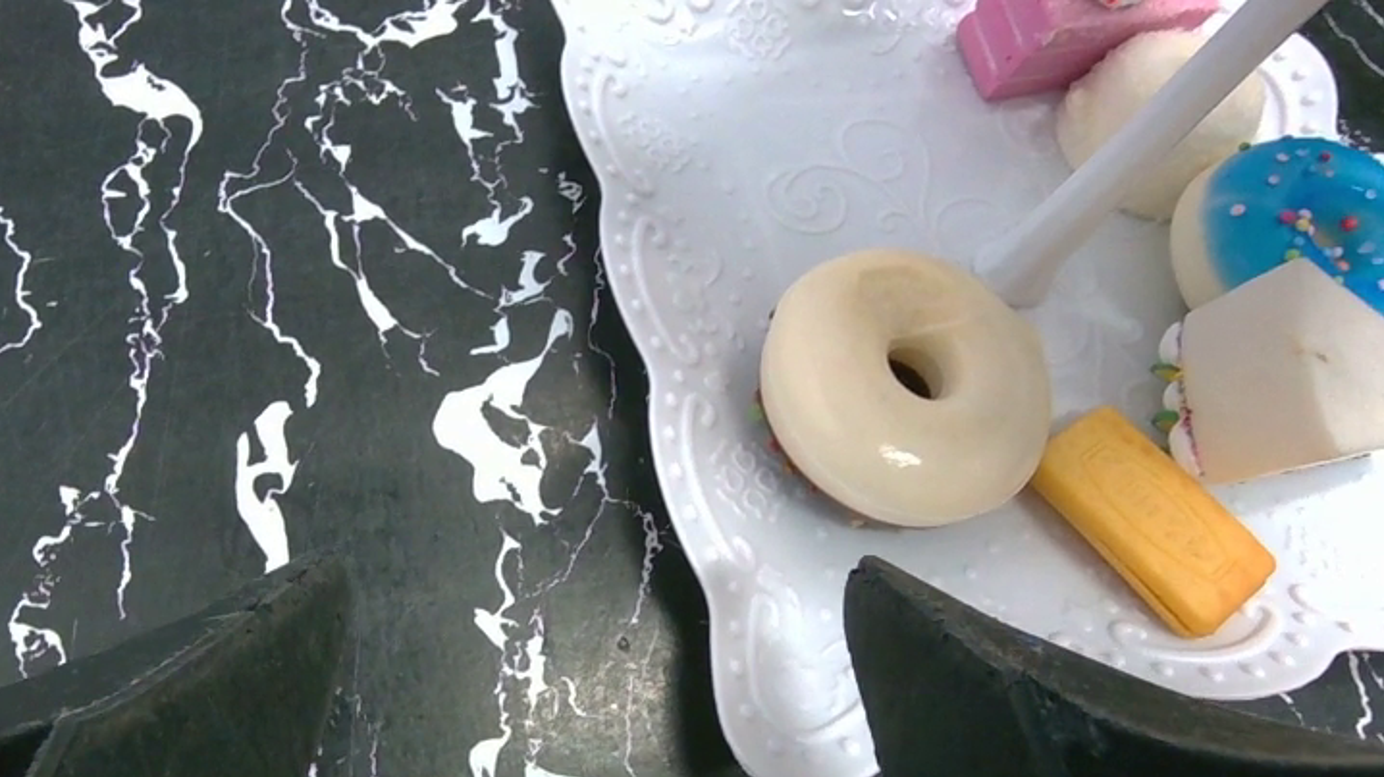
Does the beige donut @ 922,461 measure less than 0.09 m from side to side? yes
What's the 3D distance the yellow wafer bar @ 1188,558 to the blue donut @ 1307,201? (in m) About 0.108 m, straight-line.
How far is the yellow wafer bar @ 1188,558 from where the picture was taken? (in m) It's about 0.192 m away.
